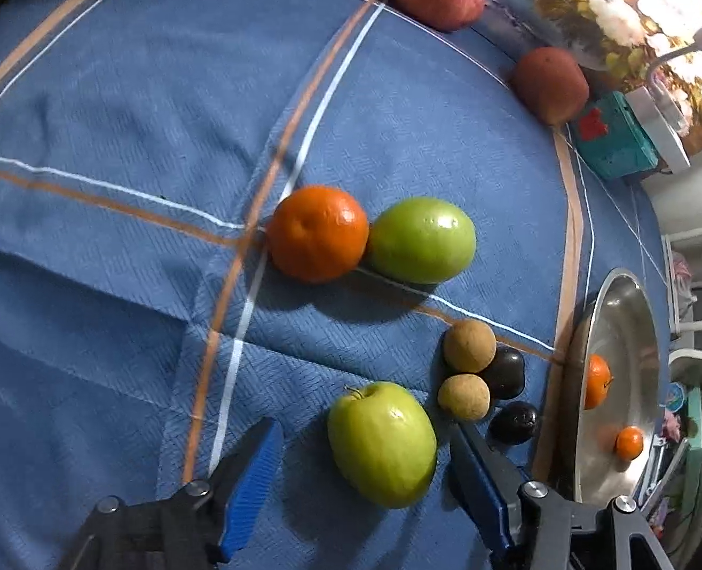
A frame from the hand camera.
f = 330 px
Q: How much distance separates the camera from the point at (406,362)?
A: 141 mm
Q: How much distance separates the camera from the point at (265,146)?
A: 134 mm
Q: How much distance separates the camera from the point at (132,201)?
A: 107 mm
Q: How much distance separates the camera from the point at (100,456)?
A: 83 mm
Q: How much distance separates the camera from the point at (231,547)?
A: 55 mm
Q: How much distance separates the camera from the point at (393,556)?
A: 119 mm
